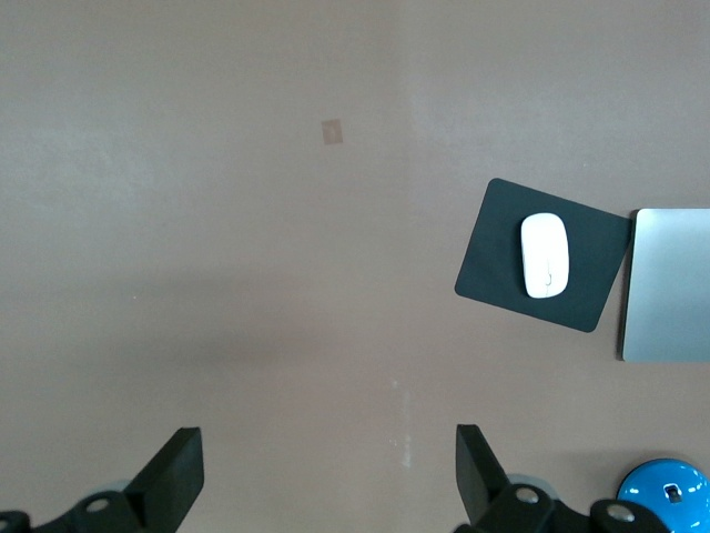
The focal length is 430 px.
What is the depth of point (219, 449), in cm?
62.1
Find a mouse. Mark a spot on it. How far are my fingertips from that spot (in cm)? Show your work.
Where the fingertips would meet: pixel (331, 434), depth ≈ 16.4 cm
Mouse: pixel (544, 255), depth ≈ 55.4 cm
Forward = object depth - fingertip depth = 55.4 - 16.4 = 39.0 cm
Right of the fingertips ≈ 25.1 cm
Down from the fingertips ≈ -8.2 cm
Distance = √(forward² + right² + down²) = √(39.0² + 25.1² + (-8.2)²) = 47.1 cm
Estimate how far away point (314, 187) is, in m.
0.561
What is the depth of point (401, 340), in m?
0.595
